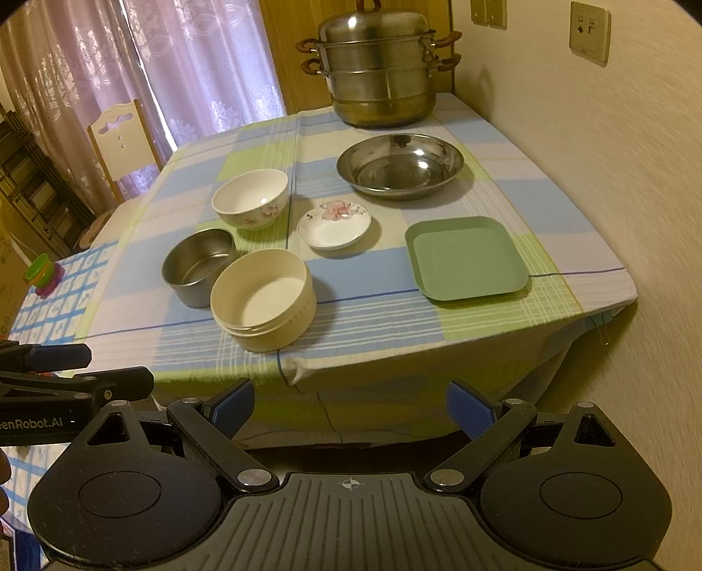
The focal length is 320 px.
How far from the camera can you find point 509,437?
6.9 centimetres

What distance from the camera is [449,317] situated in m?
0.348

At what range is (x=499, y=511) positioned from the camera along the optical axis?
0.045 meters

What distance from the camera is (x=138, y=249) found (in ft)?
1.763

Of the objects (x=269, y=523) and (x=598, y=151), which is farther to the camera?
(x=598, y=151)

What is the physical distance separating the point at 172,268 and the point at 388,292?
0.311m

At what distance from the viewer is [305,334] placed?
36.3cm

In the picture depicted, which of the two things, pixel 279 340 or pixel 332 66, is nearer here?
pixel 279 340

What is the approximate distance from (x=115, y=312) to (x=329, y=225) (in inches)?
14.85

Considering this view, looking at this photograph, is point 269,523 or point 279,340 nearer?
point 269,523

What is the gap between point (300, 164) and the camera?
0.625m

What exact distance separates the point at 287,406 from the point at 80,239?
2210 millimetres

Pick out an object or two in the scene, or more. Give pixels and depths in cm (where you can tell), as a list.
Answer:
- green square plate (465,258): 39.5 cm
- wide steel dish (399,165): 55.2 cm
- steel bowl (198,265): 46.9 cm
- white flowered bowl (251,204)
- large steel steamer pot (377,70): 56.0 cm
- cream round bowl (263,298): 40.2 cm

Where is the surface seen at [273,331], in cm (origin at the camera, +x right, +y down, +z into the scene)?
(-7.6, 2.7, 32.7)

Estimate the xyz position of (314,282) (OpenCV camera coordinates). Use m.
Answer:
(-0.043, -0.028, 0.412)

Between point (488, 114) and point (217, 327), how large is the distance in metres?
0.770

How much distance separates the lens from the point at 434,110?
2.388 ft

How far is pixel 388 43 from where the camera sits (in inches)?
20.12
